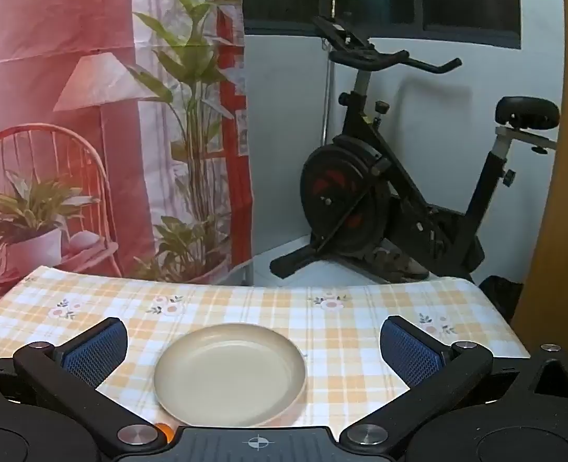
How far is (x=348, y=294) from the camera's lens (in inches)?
26.82

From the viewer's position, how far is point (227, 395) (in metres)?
0.458

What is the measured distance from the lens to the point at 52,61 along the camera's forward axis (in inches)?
26.33

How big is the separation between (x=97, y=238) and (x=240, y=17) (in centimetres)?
76.4

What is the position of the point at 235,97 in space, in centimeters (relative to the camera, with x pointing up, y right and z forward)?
(40.4, -14.4, 113.0)

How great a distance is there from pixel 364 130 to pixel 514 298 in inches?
34.49

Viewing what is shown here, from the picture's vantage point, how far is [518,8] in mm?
1084

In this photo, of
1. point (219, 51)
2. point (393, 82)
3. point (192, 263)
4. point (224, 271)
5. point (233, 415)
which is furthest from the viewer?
point (393, 82)

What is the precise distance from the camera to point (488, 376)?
0.080 m

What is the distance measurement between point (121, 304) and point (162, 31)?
26.74 inches

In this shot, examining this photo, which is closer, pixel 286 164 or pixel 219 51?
pixel 219 51

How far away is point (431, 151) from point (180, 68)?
1.049 metres

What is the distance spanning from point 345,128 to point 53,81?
1093 millimetres

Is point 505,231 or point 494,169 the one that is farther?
point 505,231

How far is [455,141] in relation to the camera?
1410mm

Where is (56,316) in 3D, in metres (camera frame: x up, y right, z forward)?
(-0.151, -0.395, 0.590)

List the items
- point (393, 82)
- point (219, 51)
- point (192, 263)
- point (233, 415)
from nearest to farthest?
1. point (233, 415)
2. point (219, 51)
3. point (192, 263)
4. point (393, 82)

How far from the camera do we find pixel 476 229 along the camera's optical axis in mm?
1177

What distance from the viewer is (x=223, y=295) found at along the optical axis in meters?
0.675

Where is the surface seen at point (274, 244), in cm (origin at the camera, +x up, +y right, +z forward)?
(-6.4, -4.6, 185.5)

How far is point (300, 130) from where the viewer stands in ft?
5.763

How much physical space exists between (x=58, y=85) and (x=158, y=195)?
41.0cm
